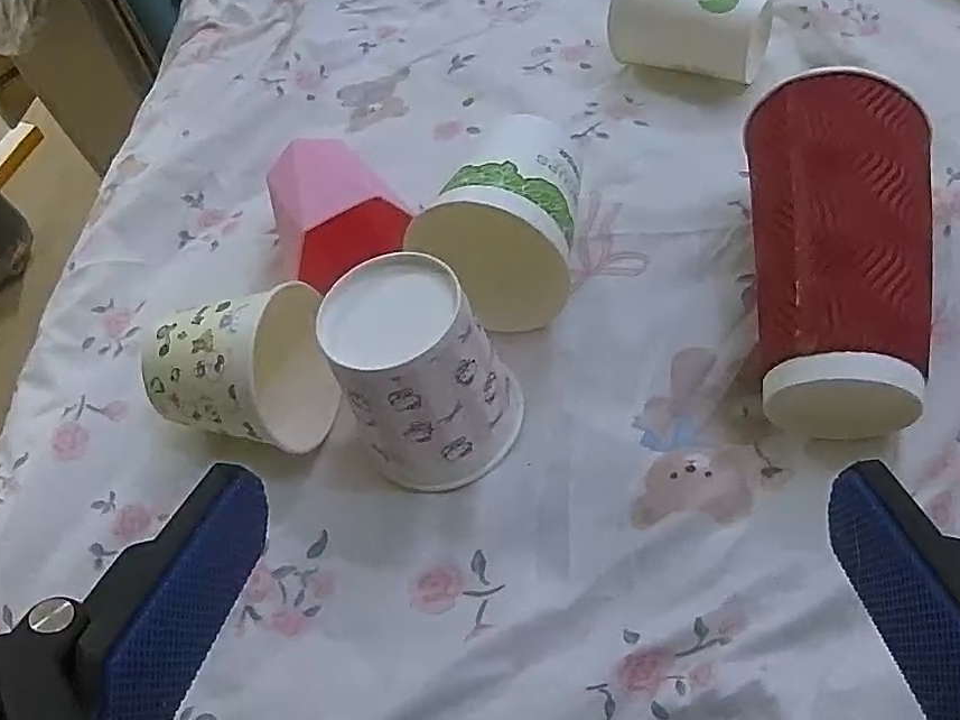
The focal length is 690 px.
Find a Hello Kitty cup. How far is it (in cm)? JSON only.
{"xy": [428, 389], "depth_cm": 22.5}
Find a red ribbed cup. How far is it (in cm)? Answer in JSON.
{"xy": [839, 141], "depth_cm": 24.2}
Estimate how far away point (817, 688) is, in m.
0.172
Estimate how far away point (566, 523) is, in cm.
23.6
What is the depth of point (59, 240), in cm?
125.4
